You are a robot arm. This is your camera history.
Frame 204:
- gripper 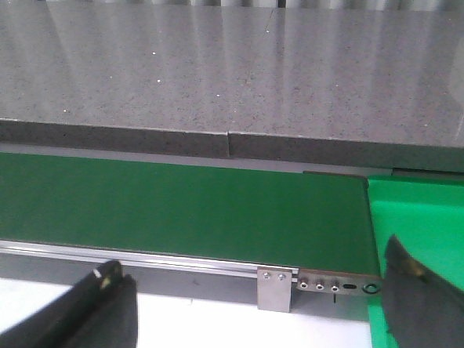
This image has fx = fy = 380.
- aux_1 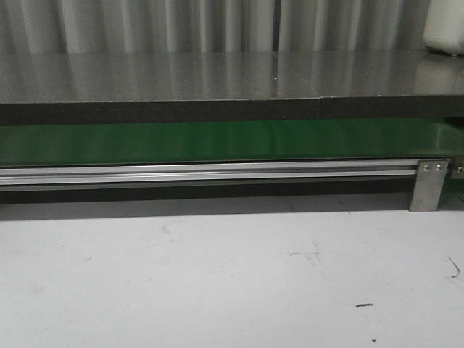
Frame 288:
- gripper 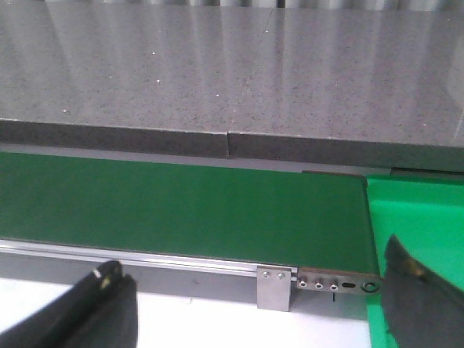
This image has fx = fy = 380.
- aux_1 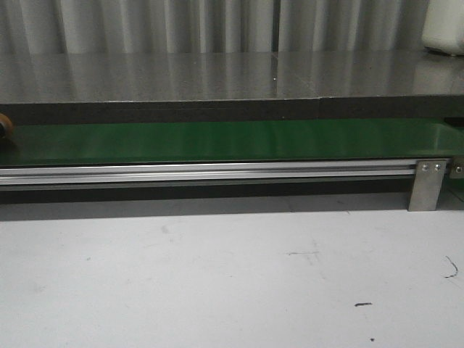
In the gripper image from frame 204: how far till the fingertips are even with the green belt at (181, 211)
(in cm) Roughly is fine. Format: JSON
{"estimate_cm": 30}
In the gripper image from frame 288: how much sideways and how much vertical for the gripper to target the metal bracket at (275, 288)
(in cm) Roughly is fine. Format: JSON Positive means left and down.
{"left_cm": -2, "down_cm": 17}
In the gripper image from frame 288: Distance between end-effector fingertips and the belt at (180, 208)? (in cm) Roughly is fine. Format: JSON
{"estimate_cm": 33}
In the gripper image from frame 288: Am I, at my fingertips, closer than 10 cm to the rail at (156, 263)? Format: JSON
{"estimate": false}
